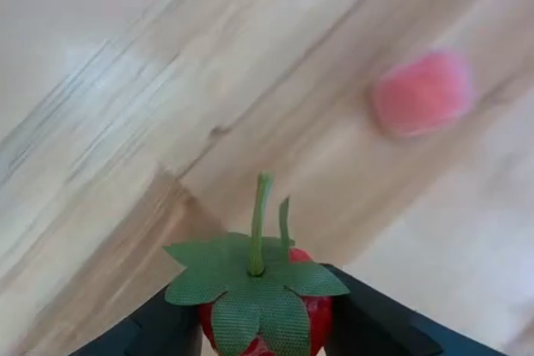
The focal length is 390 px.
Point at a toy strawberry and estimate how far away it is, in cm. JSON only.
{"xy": [255, 283], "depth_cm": 8.7}
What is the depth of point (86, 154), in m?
0.15
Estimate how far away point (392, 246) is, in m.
0.17
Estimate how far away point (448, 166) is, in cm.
16.5
